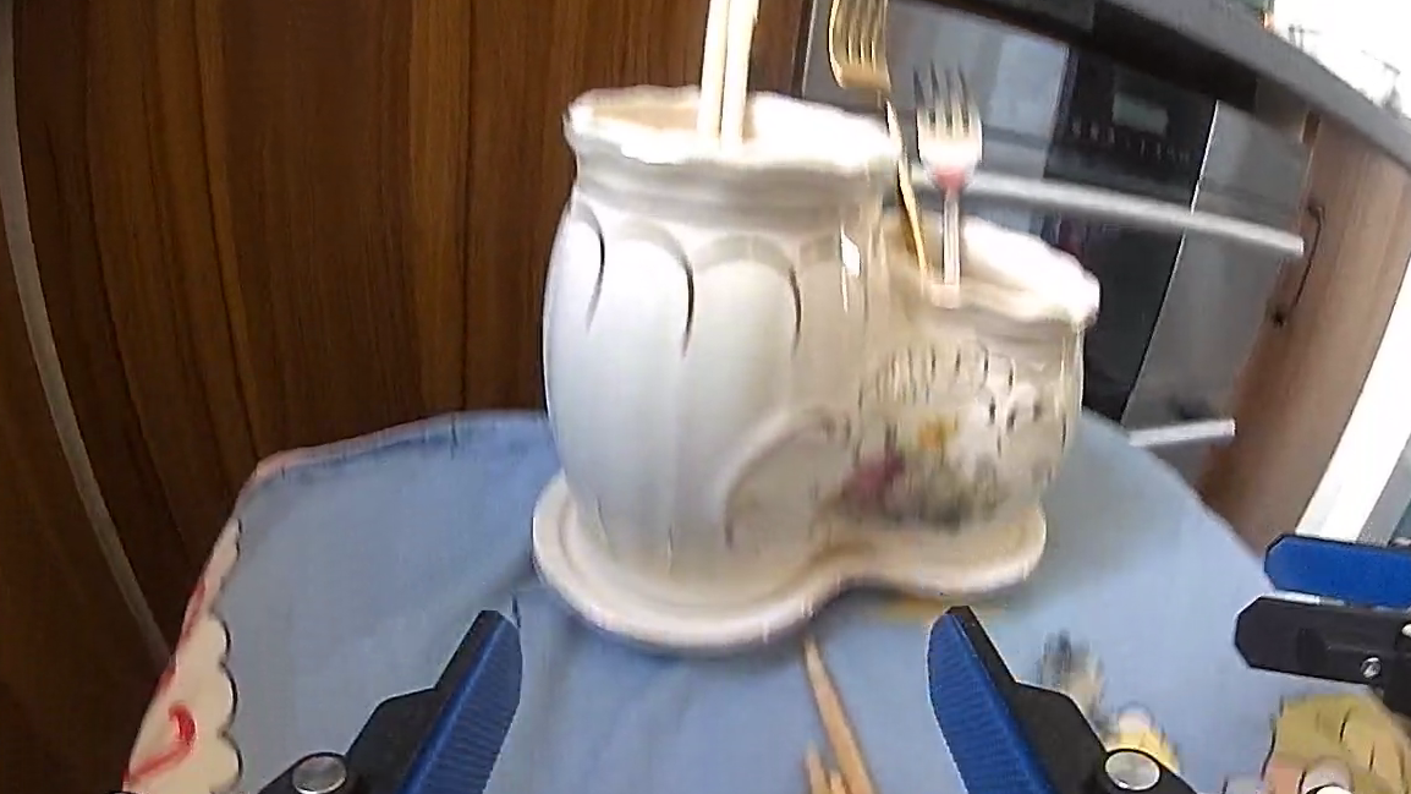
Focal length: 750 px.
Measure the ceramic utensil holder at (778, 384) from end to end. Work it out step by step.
Physical size ≈ 15.0 cm
Edge pixels: (794, 622), (837, 110)
Size in the image = sqrt((837 - 794)^2 + (622 - 110)^2) = 514 px
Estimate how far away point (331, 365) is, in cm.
40.7
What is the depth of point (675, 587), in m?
0.21
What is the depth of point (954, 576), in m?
0.24
